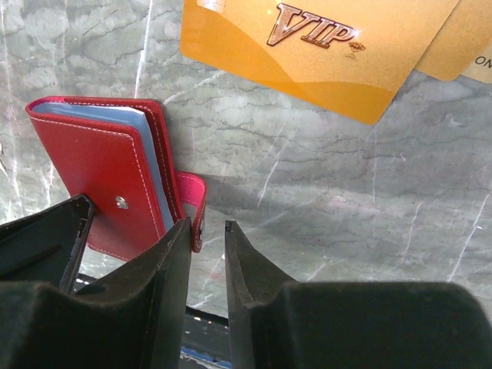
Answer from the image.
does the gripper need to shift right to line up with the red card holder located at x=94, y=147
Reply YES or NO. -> NO
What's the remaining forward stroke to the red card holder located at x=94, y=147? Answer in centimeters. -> Approx. 3.7 cm.
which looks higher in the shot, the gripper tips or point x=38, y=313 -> The gripper tips.
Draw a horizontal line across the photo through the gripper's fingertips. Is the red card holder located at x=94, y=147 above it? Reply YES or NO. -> YES.
